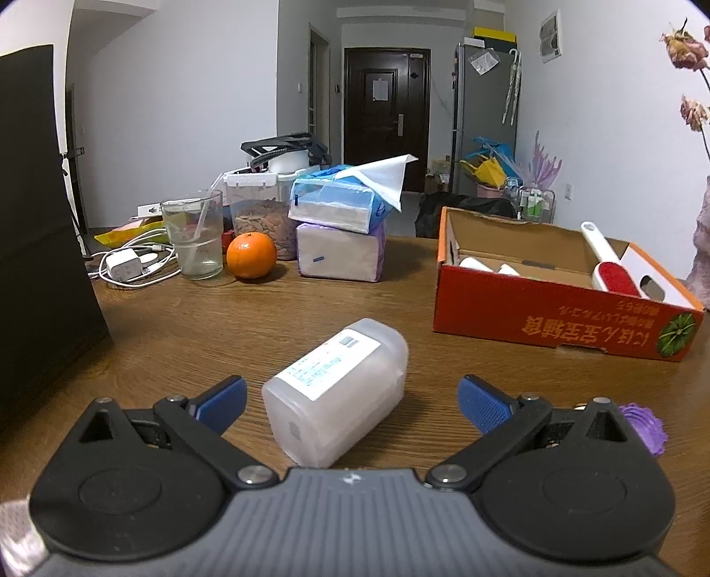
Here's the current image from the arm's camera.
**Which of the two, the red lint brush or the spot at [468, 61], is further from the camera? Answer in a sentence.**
The spot at [468, 61] is further.

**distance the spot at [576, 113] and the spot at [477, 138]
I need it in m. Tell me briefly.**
Close to 1.01 meters.

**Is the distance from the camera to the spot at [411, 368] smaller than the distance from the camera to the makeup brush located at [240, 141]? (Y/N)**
I can't see the makeup brush here.

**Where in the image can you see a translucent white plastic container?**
[337, 391]

